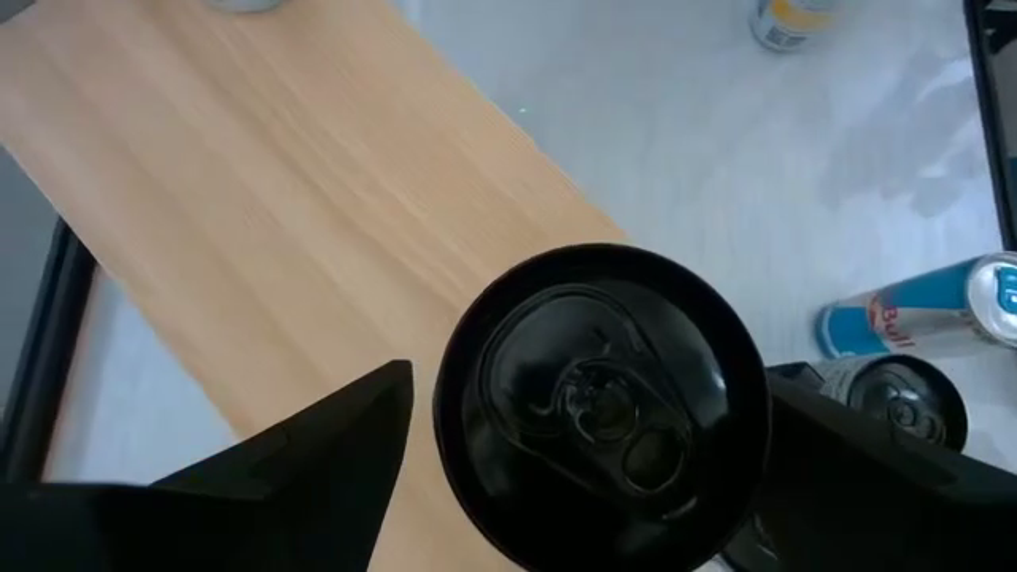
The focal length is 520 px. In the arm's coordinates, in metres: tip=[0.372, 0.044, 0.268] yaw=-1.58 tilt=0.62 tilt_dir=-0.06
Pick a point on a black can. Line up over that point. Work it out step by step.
Black can: pixel (601, 409)
Where the gripper would land: (560, 381)
Offset right in the image ~ 0.004 m
Offset up in the image ~ -0.007 m
Image right, in the arm's axes = (cos(yaw), sin(yaw)) = (cos(-1.58), sin(-1.58)) = (-0.009, -1.000)
Image up, in the arm's axes = (-sin(yaw), cos(yaw)) = (1.000, -0.009)
Move = offset right * image right + offset up * image up = 0.004 * (-0.009, -1.000) + (-0.007) * (1.000, -0.009) = (-0.007, -0.004) m
Goal = tip + move = (0.372, 0.044) + (-0.007, -0.004) = (0.365, 0.040) m
Length of the move = sqrt((-0.007)**2 + (-0.004)**2) = 0.008 m
Lined up to begin with (within 0.02 m)? 0.008 < 0.02, so yes
